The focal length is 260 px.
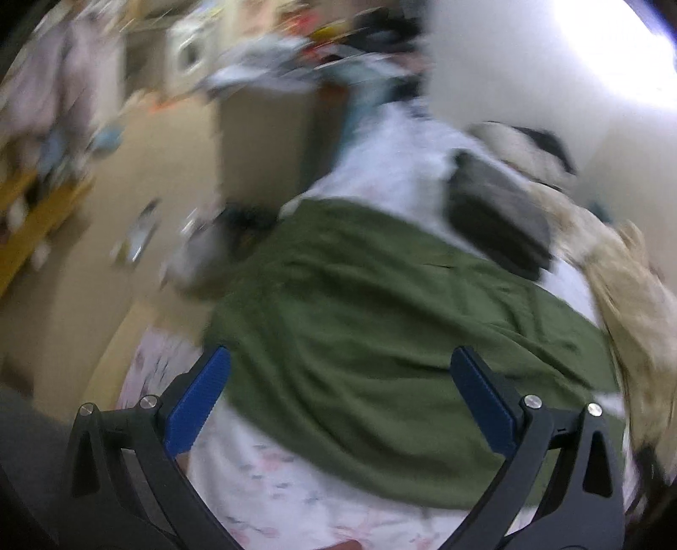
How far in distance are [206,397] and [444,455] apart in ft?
0.823

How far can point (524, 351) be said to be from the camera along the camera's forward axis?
31.1cm

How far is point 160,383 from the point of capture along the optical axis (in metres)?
0.435

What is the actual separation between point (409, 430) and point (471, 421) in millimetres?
88

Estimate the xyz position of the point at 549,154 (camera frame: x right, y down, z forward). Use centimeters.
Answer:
(124.5, -69.5, 105.3)

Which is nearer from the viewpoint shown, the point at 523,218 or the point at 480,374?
the point at 480,374

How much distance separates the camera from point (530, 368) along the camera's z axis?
0.299 meters

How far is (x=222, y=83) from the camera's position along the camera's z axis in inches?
20.06

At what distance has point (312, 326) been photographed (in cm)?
26.2

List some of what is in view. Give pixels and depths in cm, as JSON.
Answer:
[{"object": "green pants", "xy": [381, 339], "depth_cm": 27.9}]

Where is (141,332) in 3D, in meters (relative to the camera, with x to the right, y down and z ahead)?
(-0.487, 0.149, 0.494)

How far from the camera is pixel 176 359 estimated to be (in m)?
0.482

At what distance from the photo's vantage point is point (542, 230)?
0.464 m

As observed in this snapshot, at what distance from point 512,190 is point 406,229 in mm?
321

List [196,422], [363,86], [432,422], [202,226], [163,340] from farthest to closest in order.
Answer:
[202,226]
[163,340]
[363,86]
[432,422]
[196,422]

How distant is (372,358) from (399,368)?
3.2 centimetres

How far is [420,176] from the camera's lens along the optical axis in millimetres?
609

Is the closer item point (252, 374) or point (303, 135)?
point (252, 374)
